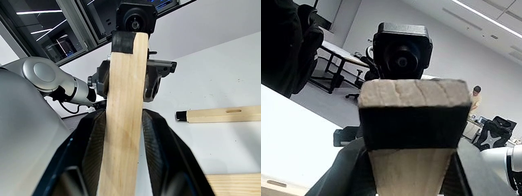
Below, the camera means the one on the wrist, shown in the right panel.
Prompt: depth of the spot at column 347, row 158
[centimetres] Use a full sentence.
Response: The camera is separated from the spot at column 347, row 158 by 7.0 centimetres.

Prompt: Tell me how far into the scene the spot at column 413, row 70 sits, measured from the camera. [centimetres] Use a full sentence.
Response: The distance between the lens and the spot at column 413, row 70 is 17.9 centimetres.

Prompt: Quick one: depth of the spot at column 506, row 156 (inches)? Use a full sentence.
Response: Relative to the camera, the spot at column 506, row 156 sits at a depth of 10.7 inches.

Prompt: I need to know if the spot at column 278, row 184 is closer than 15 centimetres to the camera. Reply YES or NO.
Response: NO

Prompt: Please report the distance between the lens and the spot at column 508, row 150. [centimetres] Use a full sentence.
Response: Relative to the camera, the spot at column 508, row 150 sits at a depth of 27.8 centimetres.

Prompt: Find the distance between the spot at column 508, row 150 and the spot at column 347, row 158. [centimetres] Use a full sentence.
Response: distance from the spot at column 508, row 150 to the spot at column 347, row 158 is roughly 28.2 centimetres

